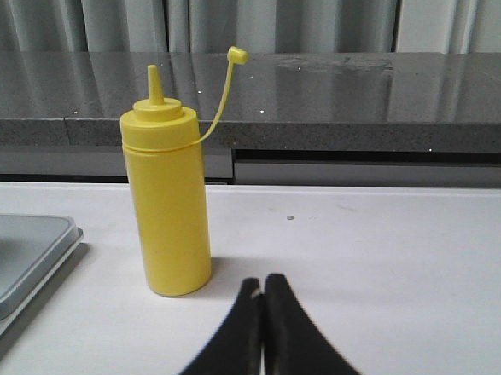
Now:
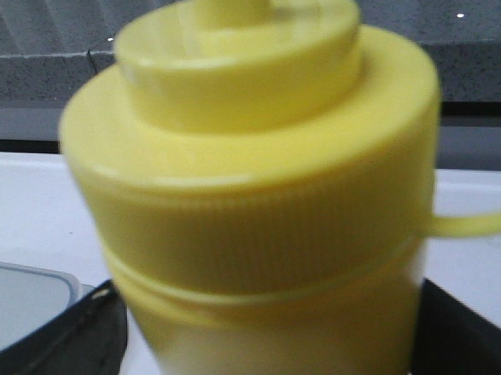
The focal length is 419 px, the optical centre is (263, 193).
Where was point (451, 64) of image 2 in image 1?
[254, 131]
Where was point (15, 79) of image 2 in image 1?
[11, 132]
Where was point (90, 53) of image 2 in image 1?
[65, 119]
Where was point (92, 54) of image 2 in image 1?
[66, 120]
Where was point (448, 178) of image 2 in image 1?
[261, 188]
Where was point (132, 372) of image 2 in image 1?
[98, 260]
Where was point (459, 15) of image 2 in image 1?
[262, 111]
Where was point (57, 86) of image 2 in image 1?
[40, 137]
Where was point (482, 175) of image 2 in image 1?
[277, 187]
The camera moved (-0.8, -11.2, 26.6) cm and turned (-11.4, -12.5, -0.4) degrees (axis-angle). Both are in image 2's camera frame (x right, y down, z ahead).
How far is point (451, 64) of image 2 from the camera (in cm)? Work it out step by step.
Same point in image 1: (254, 131)
Lens distortion: small
Without the rotation = (254, 131) rotated by (11.4, 12.5, 0.4) degrees = (350, 40)
Disparity in x = 350 - 451 = -101 px
Pixels from centre = 350 - 263 = 87 px
Depth = (focal length * move right - pixels from centre * move ahead) / disparity = (419 * (-0.8) - 87 * 26.6) / (-101) = (-335.2 - 2314.2) / (-101) = -2649.4 / (-101) = 26.2 cm
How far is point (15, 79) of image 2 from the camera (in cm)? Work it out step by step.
Same point in image 1: (11, 132)
Lens distortion: small
Without the rotation = (11, 132) rotated by (11.4, 12.5, 0.4) degrees = (115, 52)
Disparity in x = 115 - 15 = 100 px
Pixels from centre = 115 - 263 = -148 px
Depth = (focal length * move right - pixels from centre * move ahead) / disparity = (419 * (-0.8) - (-148) * 26.6) / 100 = (-335.2 - (-3936.8)) / 100 = 3601.6 / 100 = 36.0 cm
